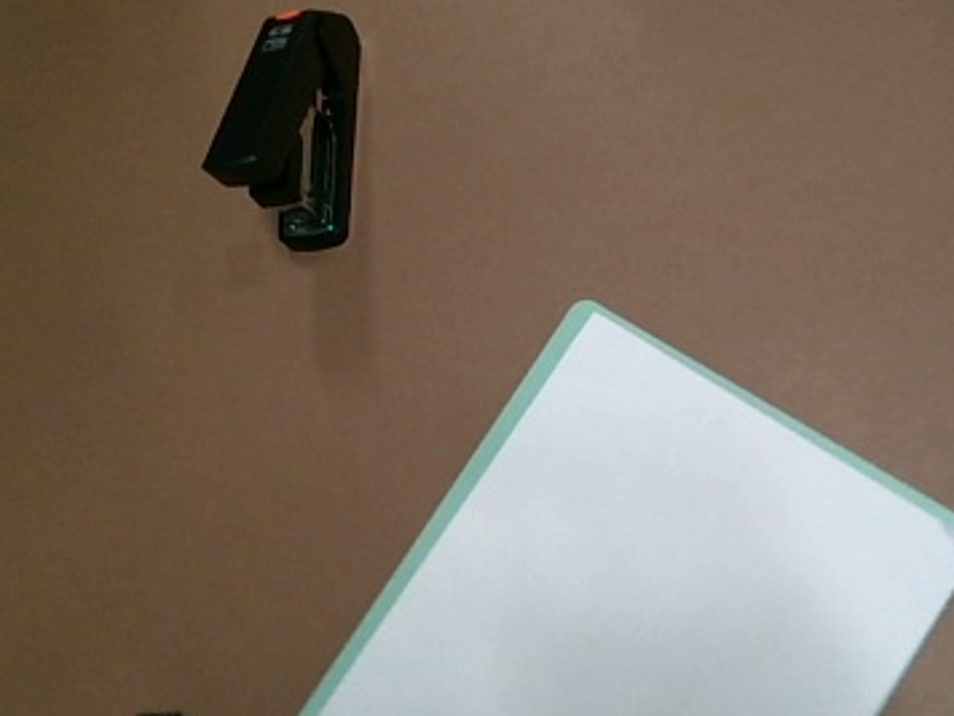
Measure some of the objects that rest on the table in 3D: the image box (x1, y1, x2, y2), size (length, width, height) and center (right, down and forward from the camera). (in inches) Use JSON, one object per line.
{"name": "black stapler", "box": [204, 11, 362, 252], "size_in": [5.0, 1.5, 3.5], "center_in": [-3.7, -5.1, 22.1]}

